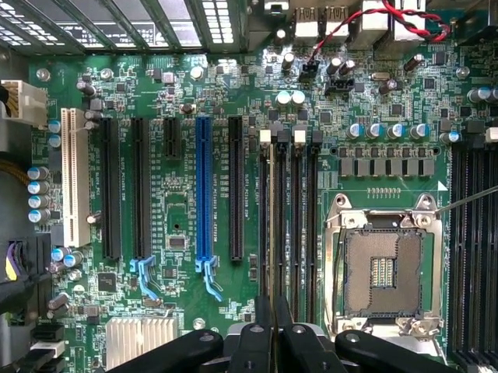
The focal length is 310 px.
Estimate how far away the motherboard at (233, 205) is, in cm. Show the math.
Real span ~ 27.4 cm
Endpoints: (30, 213), (451, 198)
Apparent span = sqrt((451 - 30)**2 + (213 - 198)**2) = 421 px
Distance = focal length * real span / apparent span = 310 * 27.4 / 421 = 20.2 cm
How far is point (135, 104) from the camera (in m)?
0.201
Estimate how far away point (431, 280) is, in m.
0.201
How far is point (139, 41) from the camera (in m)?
0.185
